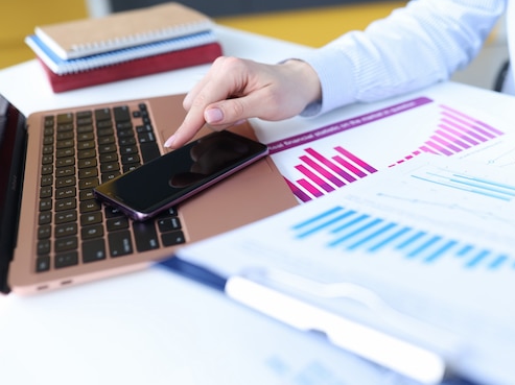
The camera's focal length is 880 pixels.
Operator: How far is the laptop keyboard at (75, 183) away from the smartphone at (179, 174)?
A: 0.069 meters
B: 0.098 meters
Robot: B
Operator: Let me know the depth of the laptop keyboard at (75, 183).
A: 0.823 meters
B: 0.533 meters
Robot: A
Operator: Is it more than 0.73 meters from the camera to the red notebook at (135, 68)?
A: Yes
B: No
Robot: A
